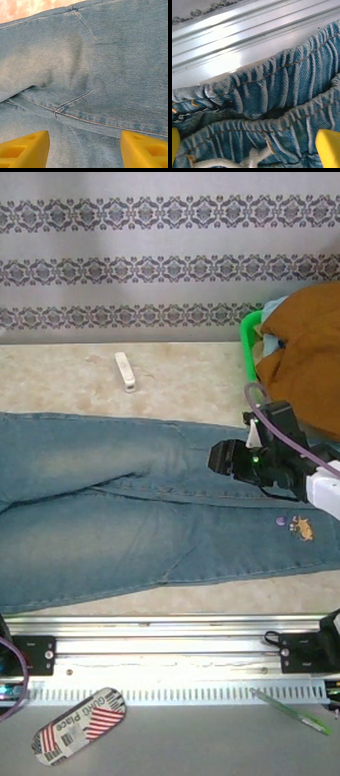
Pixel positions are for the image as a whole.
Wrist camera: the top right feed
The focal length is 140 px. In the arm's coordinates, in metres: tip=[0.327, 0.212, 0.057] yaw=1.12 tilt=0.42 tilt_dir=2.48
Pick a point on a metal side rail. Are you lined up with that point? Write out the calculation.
Metal side rail: pixel (224, 42)
Spot straight below the gripper: (246, 129)
Error right in the image ≈ -0.020 m
Error up in the image ≈ 0.078 m
Image right, in the arm's axes = (cos(yaw), sin(yaw)) = (cos(1.12), sin(1.12)) = (0.436, 0.900)
Image up, in the arm's axes = (-sin(yaw), cos(yaw)) = (-0.900, 0.436)
Move = error right · image right + error up · image up = -0.020 · (0.436, 0.900) + 0.078 · (-0.900, 0.436) = (-0.079, 0.016) m
New position = tip + move = (0.327, 0.212) + (-0.079, 0.016) = (0.248, 0.228) m
Distance to move = √((-0.079)² + 0.016²) = 0.081 m
Lined up (within 0.02 m)? 0.081 ≥ 0.02, so no
